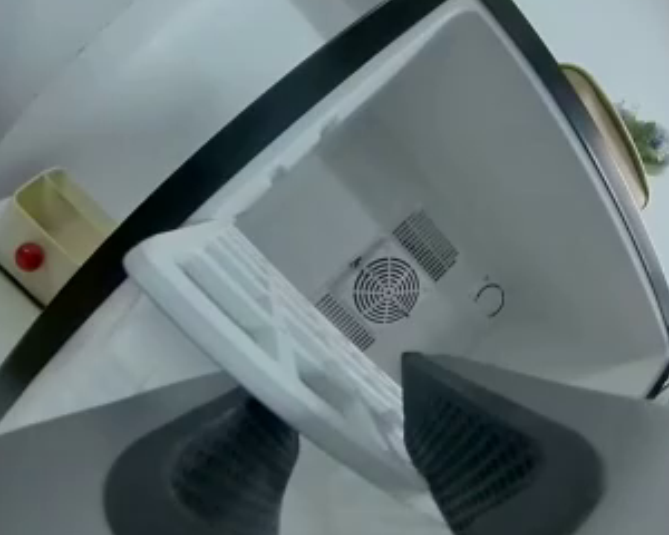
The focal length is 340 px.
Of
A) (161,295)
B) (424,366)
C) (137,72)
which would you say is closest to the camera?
(161,295)

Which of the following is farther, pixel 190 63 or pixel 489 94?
pixel 190 63

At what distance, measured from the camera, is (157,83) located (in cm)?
50.7

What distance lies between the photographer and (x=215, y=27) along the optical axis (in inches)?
19.60

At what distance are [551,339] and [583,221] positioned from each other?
0.199m

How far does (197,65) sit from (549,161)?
0.591 m

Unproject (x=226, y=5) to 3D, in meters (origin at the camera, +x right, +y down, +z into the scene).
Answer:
(-0.209, -0.476, 0.487)

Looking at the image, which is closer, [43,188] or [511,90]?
[511,90]

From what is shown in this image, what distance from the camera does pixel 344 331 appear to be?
1.299 feet

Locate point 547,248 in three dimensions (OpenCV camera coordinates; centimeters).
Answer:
(19.6, -1.1, 28.0)

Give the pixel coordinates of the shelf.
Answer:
[255, 324]

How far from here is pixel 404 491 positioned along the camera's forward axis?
9.1 centimetres

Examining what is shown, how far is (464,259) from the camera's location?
0.401 m

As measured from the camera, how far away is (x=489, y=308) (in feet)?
1.385

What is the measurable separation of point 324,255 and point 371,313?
0.290 feet

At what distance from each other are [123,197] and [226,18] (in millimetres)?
386

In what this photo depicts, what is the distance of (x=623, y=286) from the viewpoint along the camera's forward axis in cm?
23.0

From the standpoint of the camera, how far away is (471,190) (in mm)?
309
